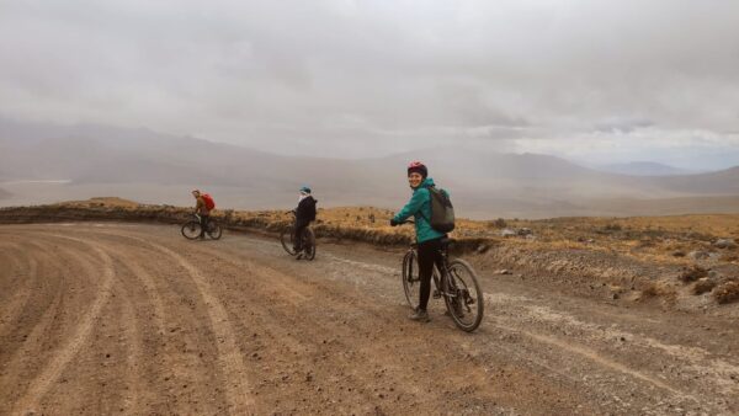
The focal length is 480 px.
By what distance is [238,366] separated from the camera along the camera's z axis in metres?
6.83

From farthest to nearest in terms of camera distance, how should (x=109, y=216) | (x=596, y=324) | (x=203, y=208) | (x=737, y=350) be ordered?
(x=109, y=216) → (x=203, y=208) → (x=596, y=324) → (x=737, y=350)

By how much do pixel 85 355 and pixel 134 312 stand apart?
2303 mm

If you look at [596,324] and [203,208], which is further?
[203,208]

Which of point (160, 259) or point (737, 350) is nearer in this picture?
point (737, 350)

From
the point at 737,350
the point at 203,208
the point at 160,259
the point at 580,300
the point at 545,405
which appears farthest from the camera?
the point at 203,208

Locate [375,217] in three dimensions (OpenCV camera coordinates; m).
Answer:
(0.37, 0.61, 32.19)

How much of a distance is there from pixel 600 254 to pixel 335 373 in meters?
8.60

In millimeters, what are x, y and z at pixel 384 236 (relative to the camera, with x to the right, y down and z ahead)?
(603, 1133, 18969)

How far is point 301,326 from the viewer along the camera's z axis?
8.59 metres

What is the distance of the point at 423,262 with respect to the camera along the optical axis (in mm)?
8586

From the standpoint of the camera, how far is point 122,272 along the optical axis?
13711 mm

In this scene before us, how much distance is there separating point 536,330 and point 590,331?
85cm

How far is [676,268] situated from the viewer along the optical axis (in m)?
10.6

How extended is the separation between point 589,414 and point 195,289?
29.5ft

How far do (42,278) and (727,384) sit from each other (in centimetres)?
1519

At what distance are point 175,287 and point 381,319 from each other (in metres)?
5.69

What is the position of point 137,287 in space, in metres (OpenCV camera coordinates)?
(-5.67, 1.94, 11.83)

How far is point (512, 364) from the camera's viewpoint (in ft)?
21.9

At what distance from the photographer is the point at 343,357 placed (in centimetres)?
713

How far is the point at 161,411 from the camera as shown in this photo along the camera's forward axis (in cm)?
564

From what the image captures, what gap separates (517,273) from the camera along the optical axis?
511 inches
